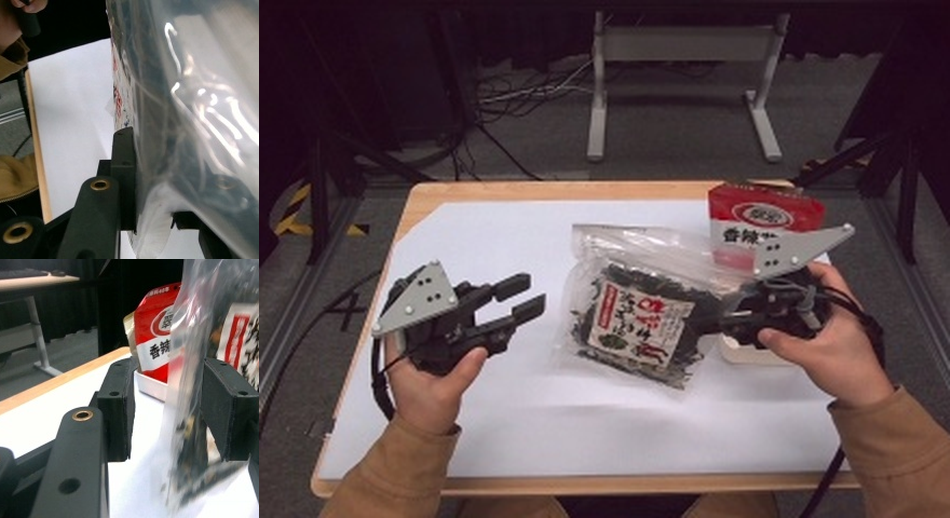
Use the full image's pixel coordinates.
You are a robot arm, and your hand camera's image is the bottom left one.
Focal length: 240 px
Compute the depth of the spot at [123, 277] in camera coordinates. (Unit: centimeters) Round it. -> Approximately 124cm.
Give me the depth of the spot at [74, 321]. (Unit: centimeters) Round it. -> Maybe 264cm.
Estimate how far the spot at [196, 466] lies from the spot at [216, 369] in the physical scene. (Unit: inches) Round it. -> roughly 5in
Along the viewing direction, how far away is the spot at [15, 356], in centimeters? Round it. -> It's about 226cm away.
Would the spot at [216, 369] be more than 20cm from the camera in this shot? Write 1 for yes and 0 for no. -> 0
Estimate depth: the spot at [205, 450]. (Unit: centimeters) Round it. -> 19cm.
